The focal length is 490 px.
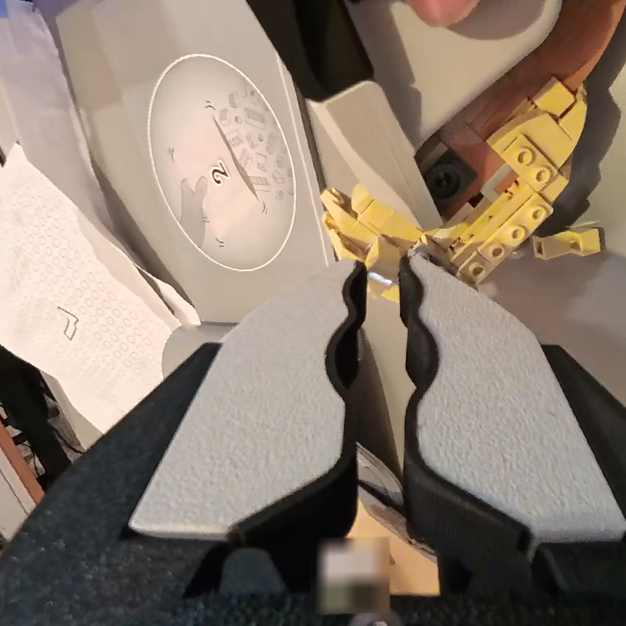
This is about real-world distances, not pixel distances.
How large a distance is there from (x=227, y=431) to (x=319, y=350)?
2.3 cm

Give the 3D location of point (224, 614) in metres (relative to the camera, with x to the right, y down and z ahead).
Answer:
(-0.009, 0.031, 0.053)

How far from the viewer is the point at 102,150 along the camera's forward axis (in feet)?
1.075

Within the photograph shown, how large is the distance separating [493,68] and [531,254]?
0.084 metres

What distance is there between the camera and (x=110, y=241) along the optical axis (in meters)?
0.325

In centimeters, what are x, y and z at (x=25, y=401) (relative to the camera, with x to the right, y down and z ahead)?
(-91.1, 28.4, 174.7)

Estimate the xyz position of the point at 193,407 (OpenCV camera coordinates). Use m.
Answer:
(-0.019, 0.015, 0.084)

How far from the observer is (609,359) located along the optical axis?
167 mm

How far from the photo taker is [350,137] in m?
0.111

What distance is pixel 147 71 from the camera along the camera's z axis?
0.267 meters

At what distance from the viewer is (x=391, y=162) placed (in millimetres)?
117

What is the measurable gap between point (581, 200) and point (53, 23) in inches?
12.39

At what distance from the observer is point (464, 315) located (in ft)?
0.324

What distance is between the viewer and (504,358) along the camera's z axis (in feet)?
0.286

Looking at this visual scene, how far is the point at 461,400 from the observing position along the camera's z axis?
79mm
